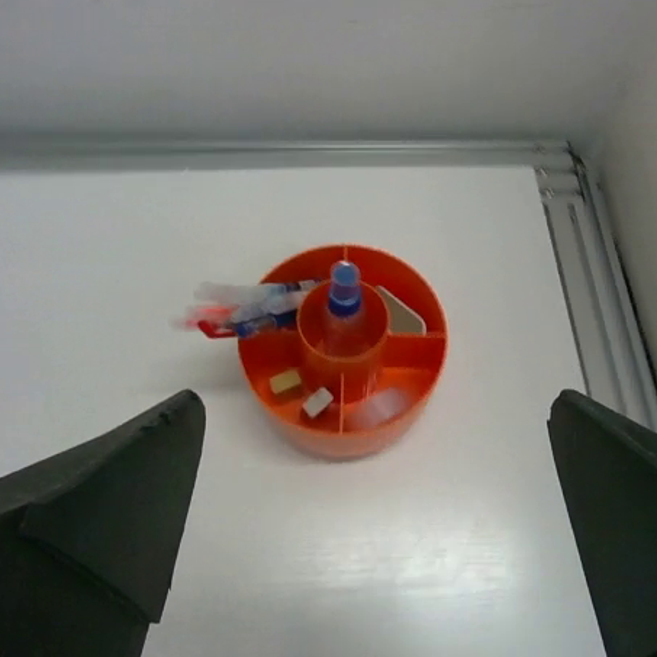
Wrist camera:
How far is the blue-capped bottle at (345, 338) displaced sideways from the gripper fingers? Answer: 2.3 centimeters to the left
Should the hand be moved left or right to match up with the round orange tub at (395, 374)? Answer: right
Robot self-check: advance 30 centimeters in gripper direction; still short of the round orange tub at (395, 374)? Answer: no
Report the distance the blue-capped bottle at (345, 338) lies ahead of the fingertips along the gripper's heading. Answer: around 16.8 centimeters
